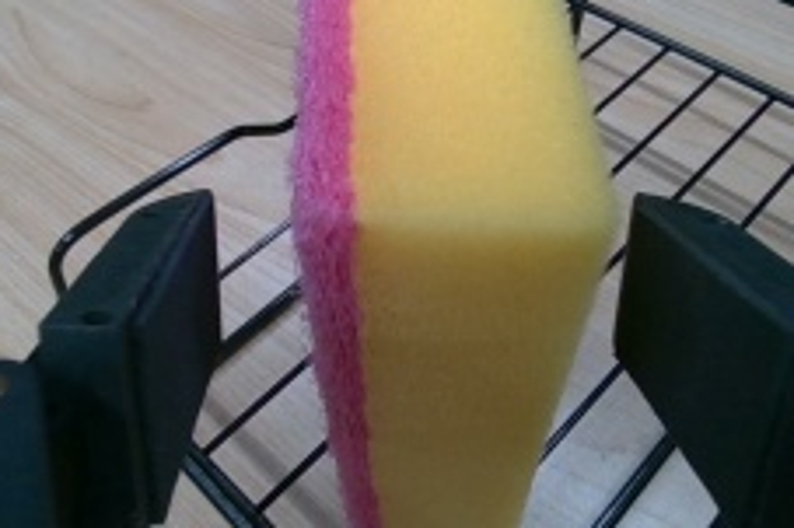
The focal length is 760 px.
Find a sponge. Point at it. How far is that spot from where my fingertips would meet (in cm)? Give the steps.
Where the fingertips would meet: at (419, 267), depth ≈ 11.2 cm
Sponge: at (456, 215), depth ≈ 6.7 cm
Ahead = object depth - fingertip depth = 6.7 - 11.2 = -4.5 cm
Right of the fingertips ≈ 0.0 cm
Down from the fingertips ≈ -0.7 cm
Straight-line distance = sqrt(ahead^2 + right^2 + down^2) = sqrt((-4.5)^2 + 0.0^2 + (-0.7)^2) = 4.6 cm
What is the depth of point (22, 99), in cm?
30.0
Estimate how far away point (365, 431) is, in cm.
10.1
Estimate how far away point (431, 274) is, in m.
0.071
